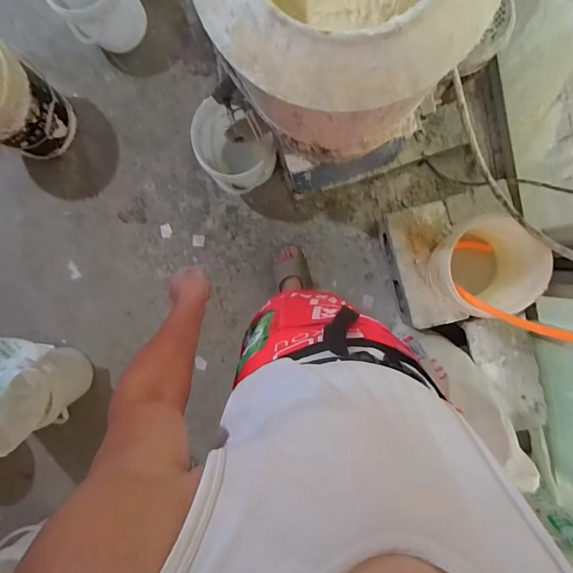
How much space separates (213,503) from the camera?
0.21 meters

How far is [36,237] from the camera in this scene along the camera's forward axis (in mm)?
1585

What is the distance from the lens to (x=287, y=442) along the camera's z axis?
0.846 ft

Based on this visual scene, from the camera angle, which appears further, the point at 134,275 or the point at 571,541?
the point at 134,275

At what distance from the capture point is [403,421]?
1.069 ft

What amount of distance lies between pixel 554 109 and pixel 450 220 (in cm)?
39.3

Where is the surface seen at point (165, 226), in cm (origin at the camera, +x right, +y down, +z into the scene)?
(-46.3, -22.9, 151.7)

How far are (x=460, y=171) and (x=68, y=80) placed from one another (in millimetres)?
1533

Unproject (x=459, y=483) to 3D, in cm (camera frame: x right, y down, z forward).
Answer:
(12.9, 14.7, 28.2)

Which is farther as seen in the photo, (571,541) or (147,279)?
(147,279)

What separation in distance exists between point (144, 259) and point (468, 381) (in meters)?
1.22

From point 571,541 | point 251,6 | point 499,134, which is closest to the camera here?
point 251,6

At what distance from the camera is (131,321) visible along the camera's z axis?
1593 mm

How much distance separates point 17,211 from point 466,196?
5.803 feet

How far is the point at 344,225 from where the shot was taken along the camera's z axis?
1.47m

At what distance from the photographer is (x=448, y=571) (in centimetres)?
20.3

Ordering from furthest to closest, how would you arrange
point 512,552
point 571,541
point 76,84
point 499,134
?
point 76,84
point 499,134
point 571,541
point 512,552

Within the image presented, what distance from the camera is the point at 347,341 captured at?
463mm

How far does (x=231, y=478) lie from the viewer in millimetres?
228

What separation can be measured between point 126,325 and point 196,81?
38.45 inches

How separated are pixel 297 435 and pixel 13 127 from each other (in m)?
1.43

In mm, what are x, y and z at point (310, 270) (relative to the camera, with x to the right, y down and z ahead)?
(91, -60, 1474)
